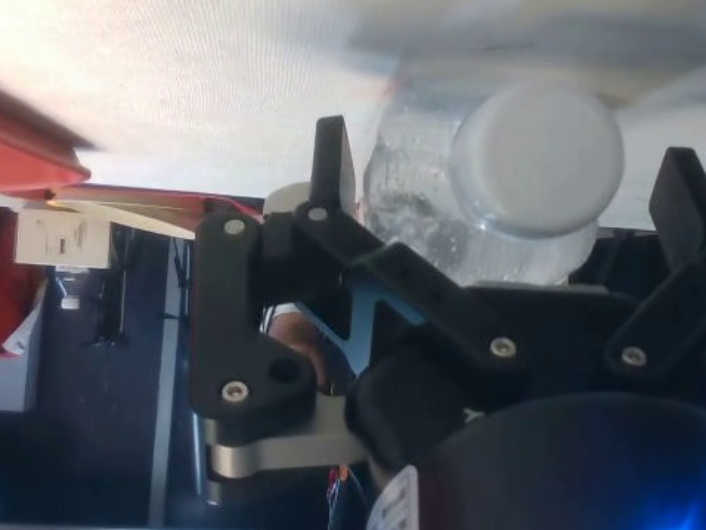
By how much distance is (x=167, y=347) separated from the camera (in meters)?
4.516

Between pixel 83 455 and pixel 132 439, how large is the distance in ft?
0.788

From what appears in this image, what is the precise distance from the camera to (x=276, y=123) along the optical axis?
1.154ft

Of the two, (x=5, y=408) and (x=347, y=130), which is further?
(x=5, y=408)

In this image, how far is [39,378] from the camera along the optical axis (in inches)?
175.88

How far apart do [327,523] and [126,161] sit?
13.875 feet

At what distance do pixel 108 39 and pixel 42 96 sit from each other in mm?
108

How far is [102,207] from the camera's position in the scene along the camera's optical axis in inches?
53.08

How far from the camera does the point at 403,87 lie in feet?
0.865

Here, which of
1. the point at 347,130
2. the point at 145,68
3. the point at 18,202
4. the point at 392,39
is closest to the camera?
the point at 392,39

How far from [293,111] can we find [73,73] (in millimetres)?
75

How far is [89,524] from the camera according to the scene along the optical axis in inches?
176.57

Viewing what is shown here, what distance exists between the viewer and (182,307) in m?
4.501

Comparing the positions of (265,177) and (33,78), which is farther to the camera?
(265,177)

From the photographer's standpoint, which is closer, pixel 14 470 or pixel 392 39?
pixel 392 39

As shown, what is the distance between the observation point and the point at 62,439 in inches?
176.19

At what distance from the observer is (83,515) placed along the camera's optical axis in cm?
448.5

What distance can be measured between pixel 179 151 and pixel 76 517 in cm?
440.1

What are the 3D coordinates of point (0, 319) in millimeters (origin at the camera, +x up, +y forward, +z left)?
(-153, 2579, 979)

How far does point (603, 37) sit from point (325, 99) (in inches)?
4.63

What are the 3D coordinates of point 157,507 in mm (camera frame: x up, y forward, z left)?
(-1195, 4505, 961)

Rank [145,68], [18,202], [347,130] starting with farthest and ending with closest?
[18,202] → [347,130] → [145,68]

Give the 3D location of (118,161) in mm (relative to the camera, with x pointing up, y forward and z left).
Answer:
(61, 538, 137)
